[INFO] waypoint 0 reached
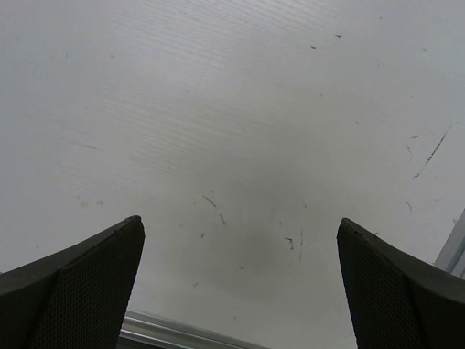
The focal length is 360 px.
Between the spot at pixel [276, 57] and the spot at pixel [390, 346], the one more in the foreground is the spot at pixel [390, 346].
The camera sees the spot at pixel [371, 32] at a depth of 0.287 m.
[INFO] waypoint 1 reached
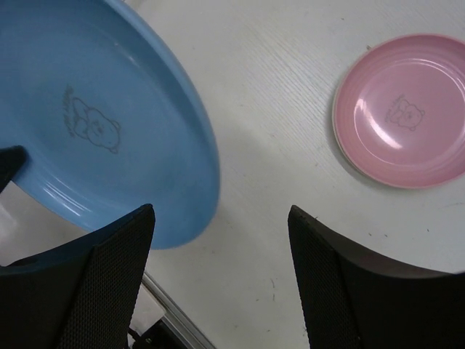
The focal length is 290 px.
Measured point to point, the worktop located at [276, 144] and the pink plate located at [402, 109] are 0.183 m apart.
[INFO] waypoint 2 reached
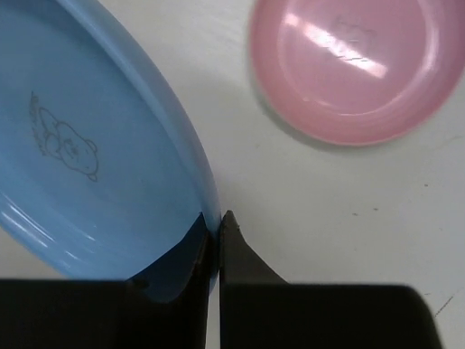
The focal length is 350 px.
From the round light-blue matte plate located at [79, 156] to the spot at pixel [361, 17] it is 0.305 m.
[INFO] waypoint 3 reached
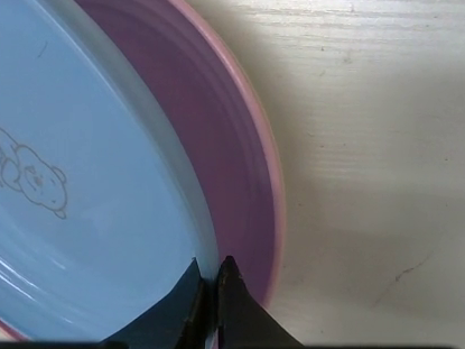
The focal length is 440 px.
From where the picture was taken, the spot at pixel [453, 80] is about 0.164 m away.
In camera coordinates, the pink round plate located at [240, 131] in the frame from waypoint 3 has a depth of 0.184 m.
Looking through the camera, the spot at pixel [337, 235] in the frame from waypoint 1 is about 0.099 m away.
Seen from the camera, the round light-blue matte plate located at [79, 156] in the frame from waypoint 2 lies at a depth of 0.179 m.
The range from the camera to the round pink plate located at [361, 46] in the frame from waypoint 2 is 0.354 m.
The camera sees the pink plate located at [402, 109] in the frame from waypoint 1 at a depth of 0.396 m.
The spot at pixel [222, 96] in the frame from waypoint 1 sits 0.434 m from the camera.
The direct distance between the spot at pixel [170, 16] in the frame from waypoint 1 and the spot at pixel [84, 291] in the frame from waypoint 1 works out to 0.461 m.
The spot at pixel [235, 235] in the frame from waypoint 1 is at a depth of 0.443 m.
